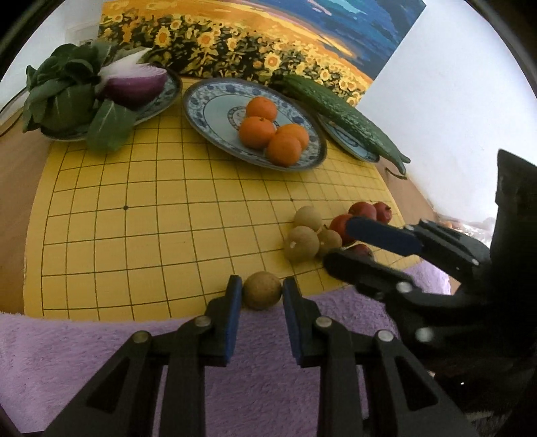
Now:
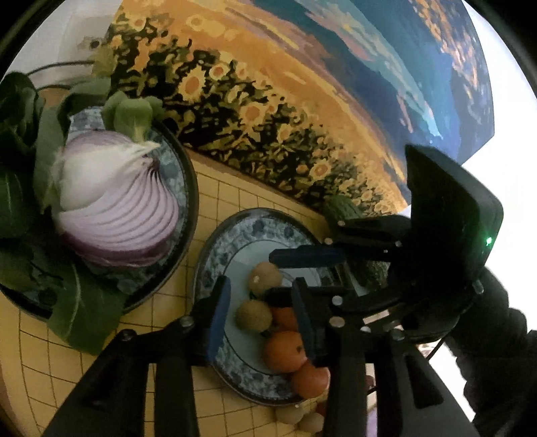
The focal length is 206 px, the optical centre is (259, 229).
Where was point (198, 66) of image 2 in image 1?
[162, 26]
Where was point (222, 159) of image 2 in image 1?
[198, 75]
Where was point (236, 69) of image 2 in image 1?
[185, 19]
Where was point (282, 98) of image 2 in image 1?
[220, 24]
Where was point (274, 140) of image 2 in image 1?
[228, 51]
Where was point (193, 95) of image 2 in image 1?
[165, 42]
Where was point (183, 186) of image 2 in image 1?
[171, 82]
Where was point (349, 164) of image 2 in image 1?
[293, 51]
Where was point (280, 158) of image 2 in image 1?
[238, 61]
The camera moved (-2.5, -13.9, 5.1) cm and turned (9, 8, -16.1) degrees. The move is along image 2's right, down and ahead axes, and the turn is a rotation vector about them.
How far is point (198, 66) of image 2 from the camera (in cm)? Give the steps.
Match in image 1: (162, 26)
Lens distortion: too large to triangulate
Depth by eye ≈ 12.3 cm
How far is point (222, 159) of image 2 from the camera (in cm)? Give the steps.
Match in image 1: (198, 75)
Lens distortion: too large to triangulate
Depth by eye ≈ 20.8 cm
